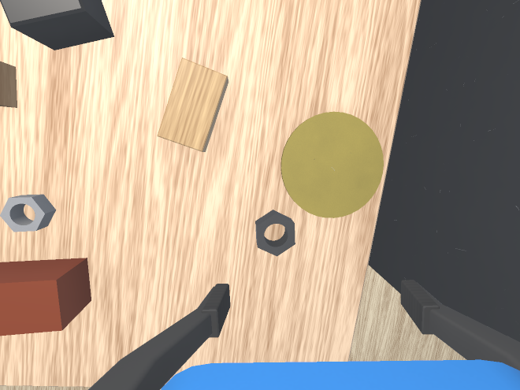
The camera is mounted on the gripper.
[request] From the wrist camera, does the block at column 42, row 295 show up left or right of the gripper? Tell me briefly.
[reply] The block at column 42, row 295? left.
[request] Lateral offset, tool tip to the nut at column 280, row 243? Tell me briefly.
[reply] Roughly 0.021 m to the left.
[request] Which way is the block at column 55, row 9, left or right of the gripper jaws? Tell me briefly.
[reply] From what I can see, left.
